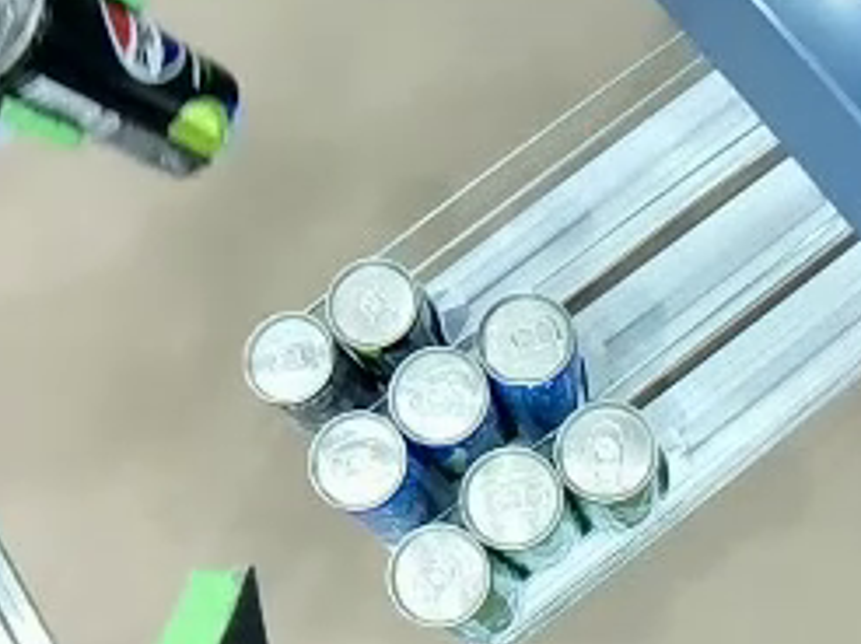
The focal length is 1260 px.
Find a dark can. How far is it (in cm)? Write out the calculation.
Position in the image: (439, 393)
Endpoints: (406, 358), (484, 453)
Span in the image = √((484 − 406)² + (453 − 358)²) = 123 px
Real span ≈ 6.3 cm
Depth = focal length × real span ÷ span in the image = 1260 × 6.3 ÷ 123 = 64.5 cm
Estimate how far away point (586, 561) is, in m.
0.727
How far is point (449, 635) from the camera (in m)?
0.735
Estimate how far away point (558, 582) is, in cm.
72.6
